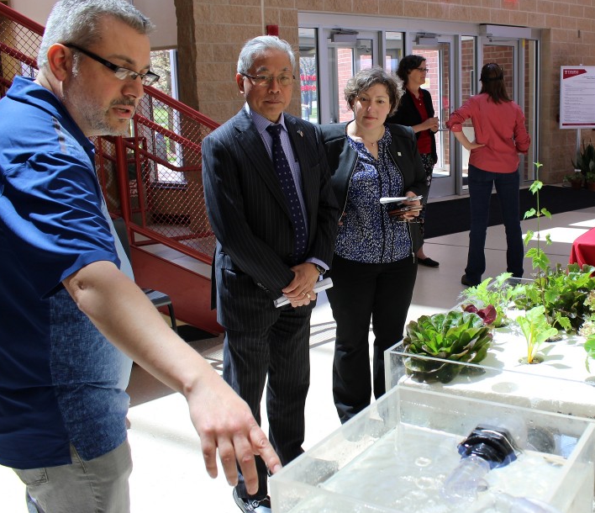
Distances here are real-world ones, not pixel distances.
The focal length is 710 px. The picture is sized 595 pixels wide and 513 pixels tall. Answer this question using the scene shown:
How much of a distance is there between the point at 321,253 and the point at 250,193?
1.17 ft

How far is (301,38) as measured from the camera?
29.1ft

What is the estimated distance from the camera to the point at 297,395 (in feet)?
8.82

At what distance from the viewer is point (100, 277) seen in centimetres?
98

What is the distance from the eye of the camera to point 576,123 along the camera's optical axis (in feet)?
37.5

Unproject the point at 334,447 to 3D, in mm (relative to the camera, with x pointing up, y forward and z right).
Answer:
(-332, 1242, 65)

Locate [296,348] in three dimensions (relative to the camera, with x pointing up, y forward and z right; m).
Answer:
(-0.34, 2.63, 0.00)

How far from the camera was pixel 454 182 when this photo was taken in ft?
36.7

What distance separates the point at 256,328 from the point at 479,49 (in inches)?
386

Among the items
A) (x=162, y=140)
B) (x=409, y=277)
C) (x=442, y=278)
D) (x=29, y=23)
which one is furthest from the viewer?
(x=442, y=278)

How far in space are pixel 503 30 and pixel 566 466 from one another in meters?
11.3

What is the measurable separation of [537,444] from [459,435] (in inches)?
5.5

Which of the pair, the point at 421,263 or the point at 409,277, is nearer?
the point at 409,277

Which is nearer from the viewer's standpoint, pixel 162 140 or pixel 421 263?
pixel 162 140

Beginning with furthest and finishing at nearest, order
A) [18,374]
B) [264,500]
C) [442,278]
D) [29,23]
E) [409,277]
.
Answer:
1. [442,278]
2. [29,23]
3. [409,277]
4. [264,500]
5. [18,374]

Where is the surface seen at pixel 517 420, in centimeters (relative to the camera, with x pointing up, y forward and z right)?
(-29, 128, 39)

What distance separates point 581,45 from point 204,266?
32.4 feet

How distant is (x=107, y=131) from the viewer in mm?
1358

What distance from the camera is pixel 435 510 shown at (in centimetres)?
108

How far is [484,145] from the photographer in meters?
5.45

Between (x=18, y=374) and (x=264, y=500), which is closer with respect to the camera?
(x=18, y=374)

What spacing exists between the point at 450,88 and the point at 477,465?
10.3 metres

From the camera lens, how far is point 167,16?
829cm
